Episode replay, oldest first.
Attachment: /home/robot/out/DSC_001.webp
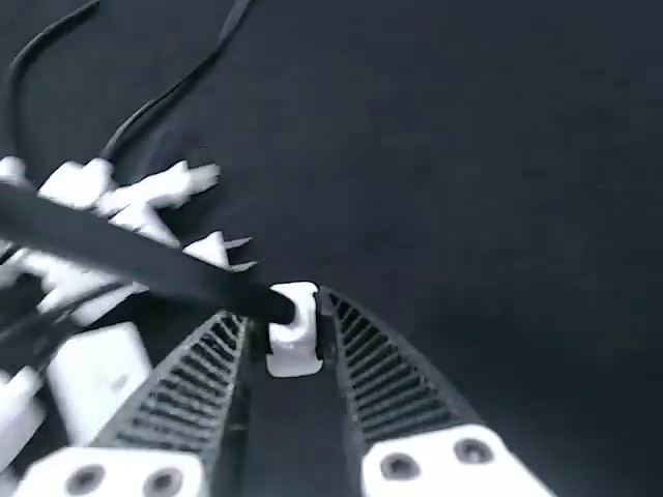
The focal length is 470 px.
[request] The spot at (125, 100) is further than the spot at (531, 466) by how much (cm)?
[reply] 7.0
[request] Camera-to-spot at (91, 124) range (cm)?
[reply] 25.6
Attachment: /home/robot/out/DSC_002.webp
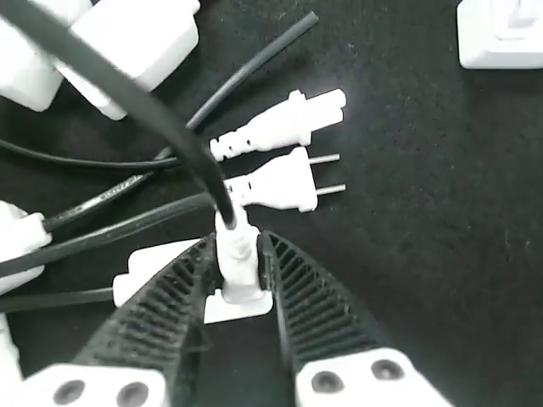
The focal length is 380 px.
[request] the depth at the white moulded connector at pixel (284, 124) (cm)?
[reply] 13.6
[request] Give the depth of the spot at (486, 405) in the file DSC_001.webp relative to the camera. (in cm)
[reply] 20.0
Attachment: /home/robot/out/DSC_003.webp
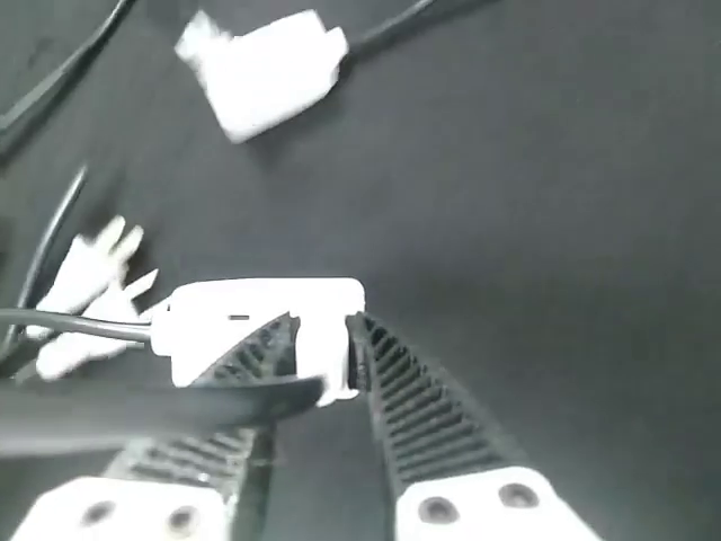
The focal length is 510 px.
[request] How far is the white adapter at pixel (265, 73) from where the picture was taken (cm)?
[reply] 20.4
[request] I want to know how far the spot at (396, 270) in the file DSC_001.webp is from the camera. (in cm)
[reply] 22.2
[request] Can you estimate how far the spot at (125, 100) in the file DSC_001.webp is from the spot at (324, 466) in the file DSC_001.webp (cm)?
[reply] 21.3
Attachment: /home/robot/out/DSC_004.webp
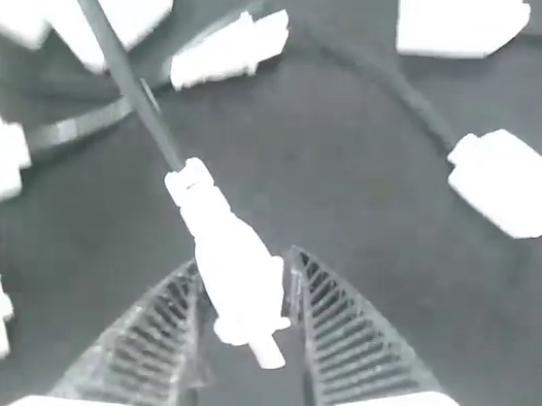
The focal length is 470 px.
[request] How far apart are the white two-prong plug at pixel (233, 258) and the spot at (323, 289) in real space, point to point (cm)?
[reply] 2.4
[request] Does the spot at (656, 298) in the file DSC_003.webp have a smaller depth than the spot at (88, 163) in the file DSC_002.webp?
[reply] no
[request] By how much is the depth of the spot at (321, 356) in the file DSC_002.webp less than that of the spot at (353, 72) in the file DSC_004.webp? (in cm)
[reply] 14.6
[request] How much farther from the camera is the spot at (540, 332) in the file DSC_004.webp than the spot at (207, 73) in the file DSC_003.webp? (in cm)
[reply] 3.2
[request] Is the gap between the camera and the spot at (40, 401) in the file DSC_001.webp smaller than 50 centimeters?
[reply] yes
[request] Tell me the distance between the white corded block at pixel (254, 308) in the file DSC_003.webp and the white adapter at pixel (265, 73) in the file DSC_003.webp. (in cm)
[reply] 11.3
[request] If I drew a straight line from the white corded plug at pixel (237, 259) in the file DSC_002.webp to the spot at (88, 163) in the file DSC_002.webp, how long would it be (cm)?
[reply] 6.9
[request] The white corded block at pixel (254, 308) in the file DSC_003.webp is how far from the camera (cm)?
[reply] 13.3
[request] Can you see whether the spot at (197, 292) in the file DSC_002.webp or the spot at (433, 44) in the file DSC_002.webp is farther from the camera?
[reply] spot at (433, 44) in the file DSC_002.webp
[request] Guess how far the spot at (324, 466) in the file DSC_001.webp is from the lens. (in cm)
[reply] 19.4
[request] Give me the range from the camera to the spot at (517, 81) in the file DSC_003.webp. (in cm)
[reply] 22.8
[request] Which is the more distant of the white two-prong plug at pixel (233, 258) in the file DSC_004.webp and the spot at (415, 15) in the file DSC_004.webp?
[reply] spot at (415, 15) in the file DSC_004.webp
